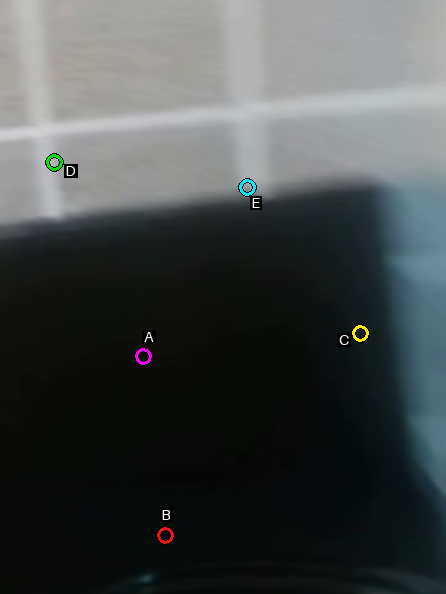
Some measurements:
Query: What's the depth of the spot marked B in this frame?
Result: about 22.3 cm
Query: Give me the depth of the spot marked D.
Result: about 22.0 cm
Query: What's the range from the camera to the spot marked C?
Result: about 22.0 cm
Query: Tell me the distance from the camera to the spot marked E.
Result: about 21.7 cm
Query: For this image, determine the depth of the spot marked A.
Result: about 22.2 cm
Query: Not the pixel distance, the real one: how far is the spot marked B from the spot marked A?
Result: about 4.5 cm
